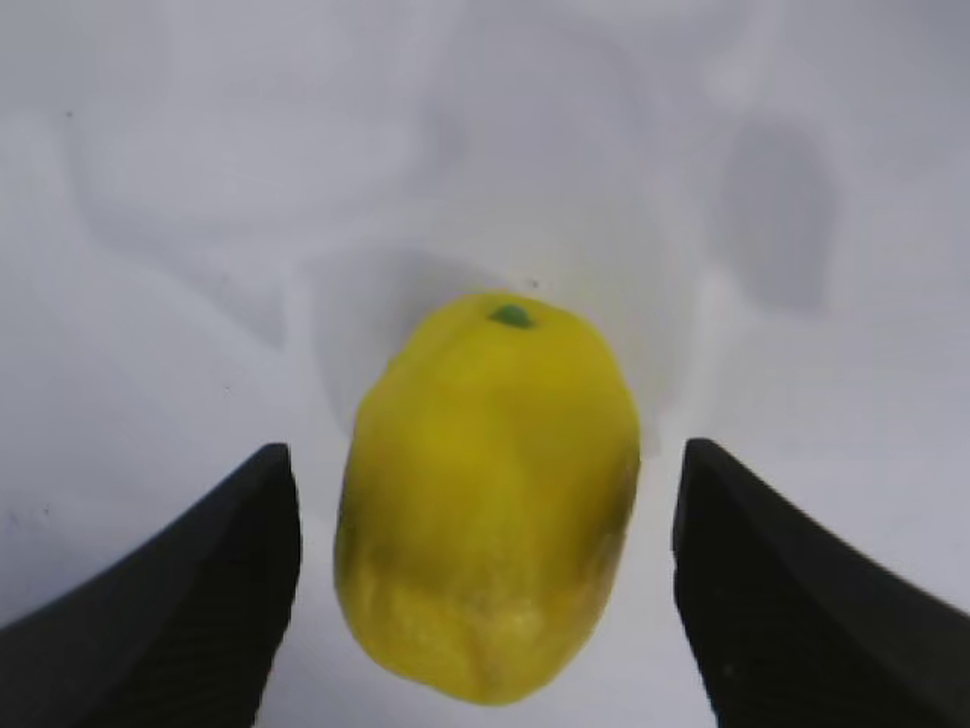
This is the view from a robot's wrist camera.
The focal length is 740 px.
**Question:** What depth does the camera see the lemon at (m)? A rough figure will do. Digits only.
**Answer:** 0.10

